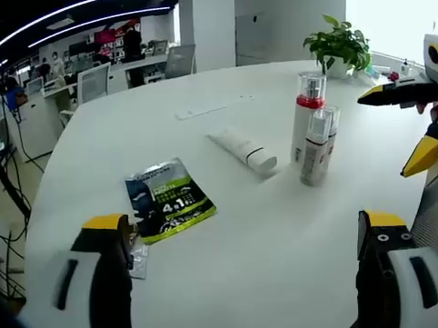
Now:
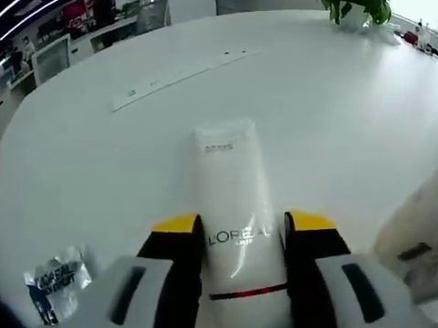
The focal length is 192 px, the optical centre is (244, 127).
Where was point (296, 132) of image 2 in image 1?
[267, 129]
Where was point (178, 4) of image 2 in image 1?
[202, 49]
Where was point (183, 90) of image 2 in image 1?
[219, 113]
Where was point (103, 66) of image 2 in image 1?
[159, 95]
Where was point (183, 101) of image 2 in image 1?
[219, 117]
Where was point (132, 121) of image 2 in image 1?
[194, 123]
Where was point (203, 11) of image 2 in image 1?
[224, 58]
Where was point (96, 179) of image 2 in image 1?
[180, 141]
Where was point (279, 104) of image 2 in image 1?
[263, 120]
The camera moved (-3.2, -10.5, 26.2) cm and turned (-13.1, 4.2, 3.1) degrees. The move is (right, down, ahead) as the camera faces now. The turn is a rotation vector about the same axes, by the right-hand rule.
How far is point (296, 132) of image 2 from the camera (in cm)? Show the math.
In image 1: (267, 129)
Lens distortion: small
Without the rotation = (267, 129) rotated by (13.1, -4.2, -3.1) degrees = (252, 84)
Parallax in y = 84 - 132 = -48 px
Pixels from centre = 84 - 127 = -43 px
Depth = (focal length * move down - pixels from centre * move ahead) / parallax = (192 * (-10.5) - (-43) * 26.2) / (-48) = (-2016 - (-1126.6)) / (-48) = -889.4 / (-48) = 18.5 cm
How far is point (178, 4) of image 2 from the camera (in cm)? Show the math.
In image 1: (202, 49)
Lens distortion: too large to triangulate
Estimated depth ≈ 204.8 cm
